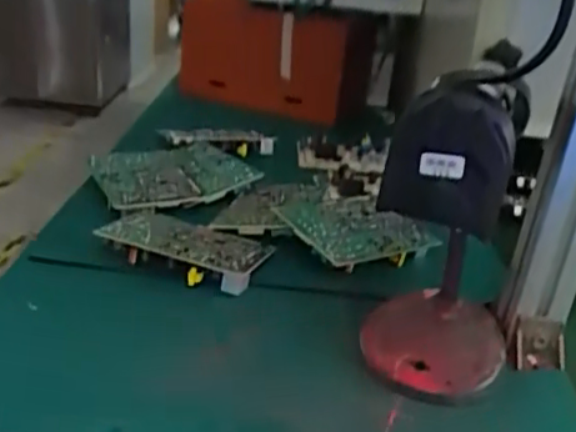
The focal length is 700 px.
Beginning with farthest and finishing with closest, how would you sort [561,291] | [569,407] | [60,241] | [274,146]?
[274,146]
[60,241]
[561,291]
[569,407]

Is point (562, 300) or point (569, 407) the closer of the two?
point (569, 407)

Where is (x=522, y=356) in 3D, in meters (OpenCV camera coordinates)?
(0.182, 0.109, 0.546)

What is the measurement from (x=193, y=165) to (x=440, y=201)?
1.409 feet

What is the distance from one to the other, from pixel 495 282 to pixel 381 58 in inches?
26.58

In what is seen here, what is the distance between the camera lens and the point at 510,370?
522mm

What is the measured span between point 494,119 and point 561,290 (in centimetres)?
17.9

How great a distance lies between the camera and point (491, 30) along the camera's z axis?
0.730 meters

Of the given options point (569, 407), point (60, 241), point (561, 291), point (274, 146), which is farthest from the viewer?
point (274, 146)

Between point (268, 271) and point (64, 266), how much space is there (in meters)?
0.174

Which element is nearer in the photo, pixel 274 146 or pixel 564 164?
pixel 564 164

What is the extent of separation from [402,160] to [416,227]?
266mm

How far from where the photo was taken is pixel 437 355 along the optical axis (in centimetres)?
51.8

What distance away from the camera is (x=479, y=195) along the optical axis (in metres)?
0.417

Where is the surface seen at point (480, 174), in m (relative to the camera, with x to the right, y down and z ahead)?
(0.112, -0.024, 0.412)

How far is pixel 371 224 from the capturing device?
26.71 inches

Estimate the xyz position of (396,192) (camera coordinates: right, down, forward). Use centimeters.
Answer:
(6.6, -1.4, 42.7)

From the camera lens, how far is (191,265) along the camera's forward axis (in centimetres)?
57.8

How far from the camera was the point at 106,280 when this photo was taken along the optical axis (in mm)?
594

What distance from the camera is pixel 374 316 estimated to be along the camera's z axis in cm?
57.0

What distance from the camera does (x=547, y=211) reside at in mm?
519

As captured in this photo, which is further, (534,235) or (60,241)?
(60,241)

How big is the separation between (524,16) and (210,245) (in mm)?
397
